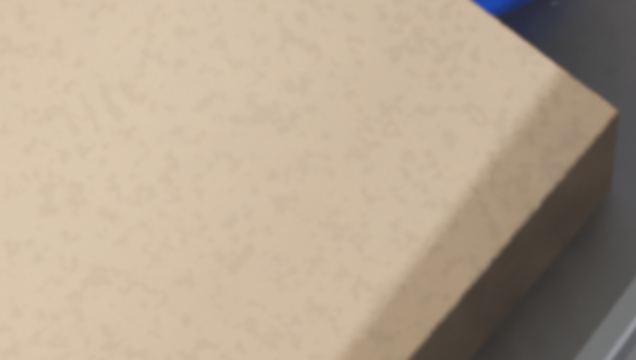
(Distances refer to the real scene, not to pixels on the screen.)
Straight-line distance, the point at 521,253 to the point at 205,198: 100 millimeters.
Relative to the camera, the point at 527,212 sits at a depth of 635 millimeters.
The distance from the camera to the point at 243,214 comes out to 644 millimeters.
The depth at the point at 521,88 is 647 millimeters.
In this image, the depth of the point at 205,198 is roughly 647 millimeters.
